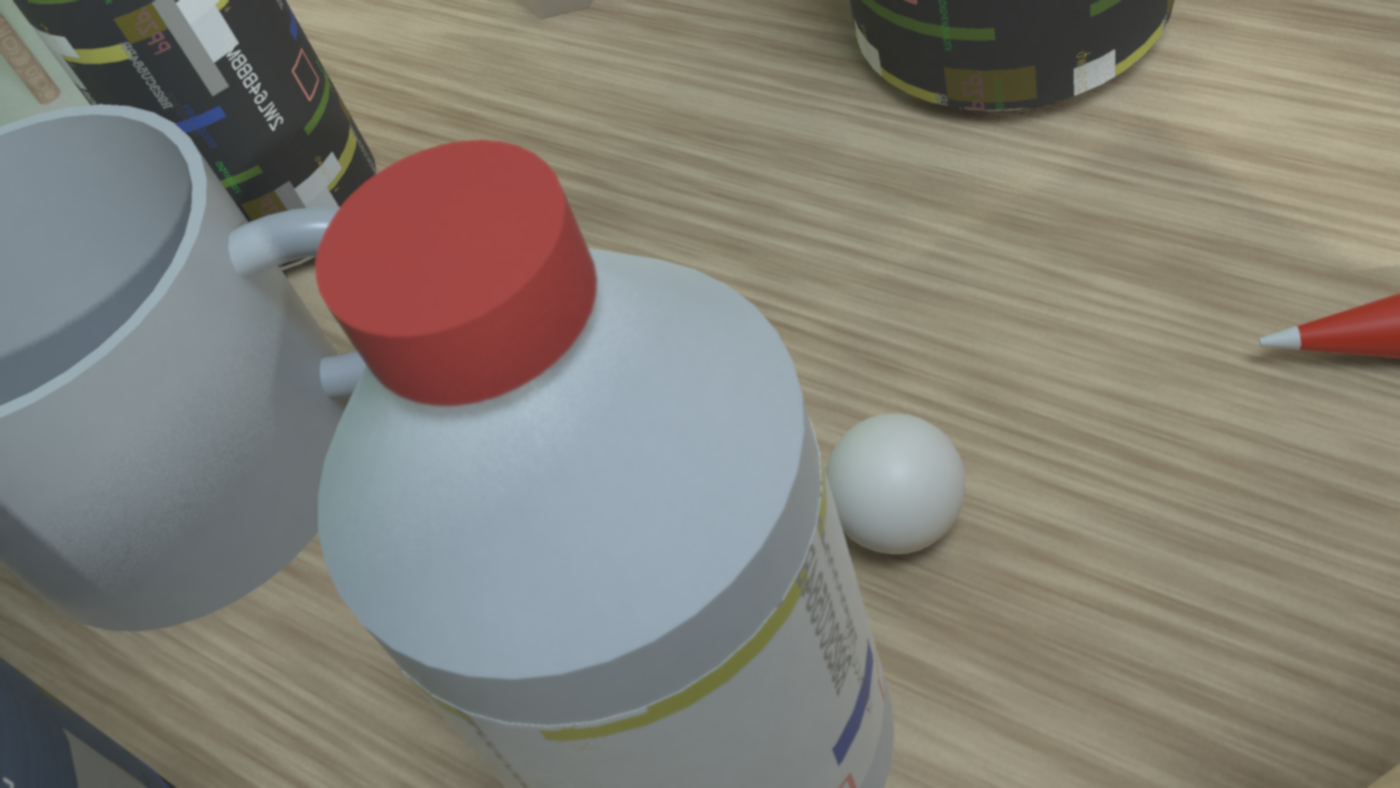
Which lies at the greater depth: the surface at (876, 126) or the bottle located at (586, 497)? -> surface at (876, 126)
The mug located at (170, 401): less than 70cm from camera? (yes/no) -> Yes
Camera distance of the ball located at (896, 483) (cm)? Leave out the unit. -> 26.8
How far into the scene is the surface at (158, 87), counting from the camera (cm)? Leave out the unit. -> 32.6
